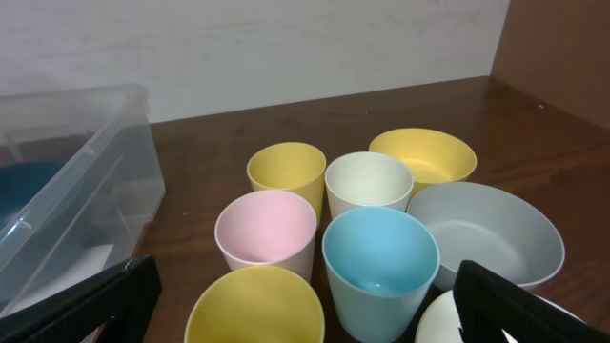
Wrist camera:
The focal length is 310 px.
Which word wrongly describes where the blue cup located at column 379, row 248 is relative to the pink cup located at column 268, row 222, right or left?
left
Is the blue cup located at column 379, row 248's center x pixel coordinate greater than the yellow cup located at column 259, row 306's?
yes
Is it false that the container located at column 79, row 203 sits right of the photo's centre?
yes
